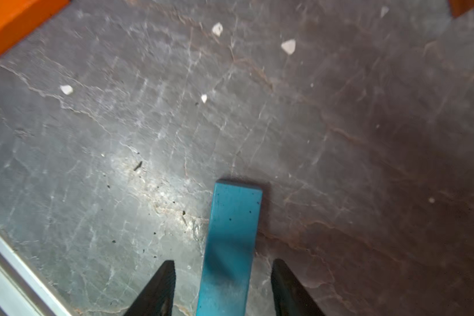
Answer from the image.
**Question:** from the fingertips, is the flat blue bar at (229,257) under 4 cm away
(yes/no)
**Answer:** yes

